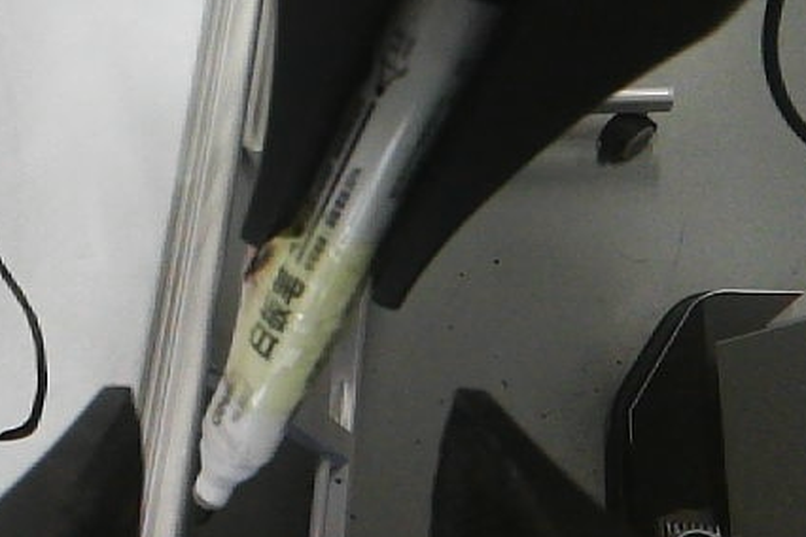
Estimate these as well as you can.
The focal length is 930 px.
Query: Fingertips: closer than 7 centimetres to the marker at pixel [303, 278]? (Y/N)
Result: Y
